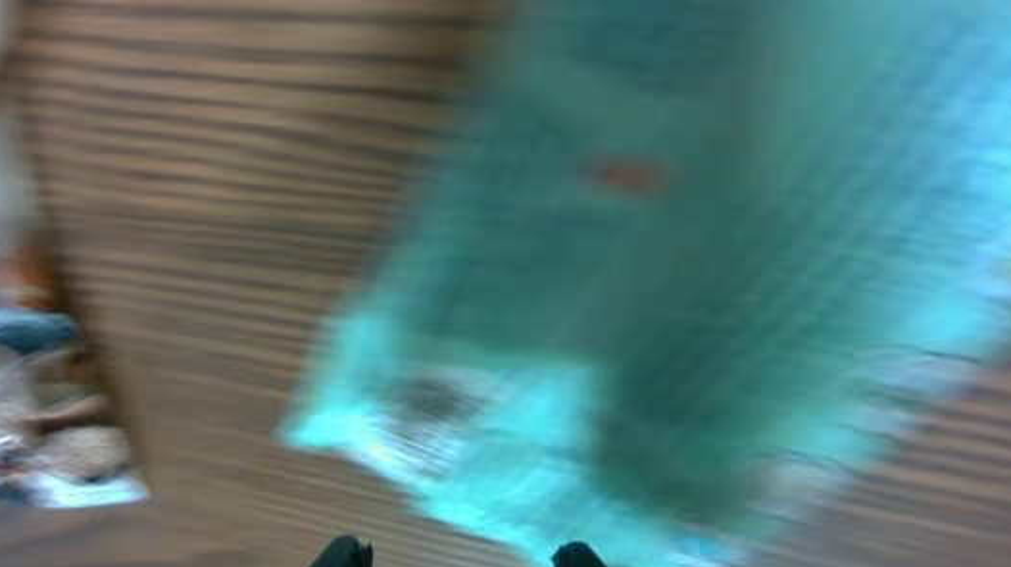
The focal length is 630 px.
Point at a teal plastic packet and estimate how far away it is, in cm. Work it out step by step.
Location: (750, 221)
Endpoints: (474, 94), (963, 383)
Apparent span = sqrt((963 - 474)^2 + (383 - 94)^2) = 568 px
Actual span ≈ 9.4 cm
Distance = focal length * actual span / apparent span = 630 * 9.4 / 568 = 10.4 cm
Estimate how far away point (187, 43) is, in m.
0.114
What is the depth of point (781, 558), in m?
0.124
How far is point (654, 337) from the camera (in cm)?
11.1
